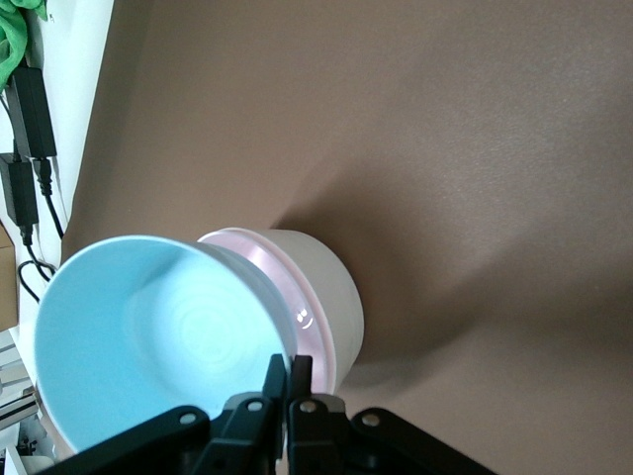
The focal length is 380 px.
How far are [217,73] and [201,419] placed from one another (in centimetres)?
22.1

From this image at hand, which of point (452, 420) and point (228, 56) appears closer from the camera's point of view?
point (452, 420)

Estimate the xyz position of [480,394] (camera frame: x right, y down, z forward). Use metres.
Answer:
(0.079, 0.076, 0.187)

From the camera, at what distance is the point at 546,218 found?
0.499 ft

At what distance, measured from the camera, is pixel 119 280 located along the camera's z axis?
0.18m

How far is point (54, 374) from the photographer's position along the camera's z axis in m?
0.17

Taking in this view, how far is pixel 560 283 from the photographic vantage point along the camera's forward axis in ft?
0.51

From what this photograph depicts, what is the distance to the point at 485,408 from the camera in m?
0.19

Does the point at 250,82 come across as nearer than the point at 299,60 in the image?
No

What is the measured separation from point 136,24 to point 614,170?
33.3 cm

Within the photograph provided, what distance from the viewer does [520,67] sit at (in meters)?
0.15

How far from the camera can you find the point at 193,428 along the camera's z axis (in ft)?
0.34

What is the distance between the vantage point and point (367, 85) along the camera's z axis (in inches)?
7.42

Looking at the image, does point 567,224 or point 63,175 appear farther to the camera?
point 63,175

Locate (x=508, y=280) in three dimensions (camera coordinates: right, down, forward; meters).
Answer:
(0.083, 0.018, 0.167)

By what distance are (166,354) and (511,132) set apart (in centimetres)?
19.3

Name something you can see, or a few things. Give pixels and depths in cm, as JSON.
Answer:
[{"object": "pink bowl", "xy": [289, 288], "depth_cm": 17.6}, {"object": "blue bowl", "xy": [147, 336], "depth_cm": 19.7}, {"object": "white bowl", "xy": [335, 290], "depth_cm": 19.4}]

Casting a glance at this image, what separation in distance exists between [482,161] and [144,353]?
0.19m
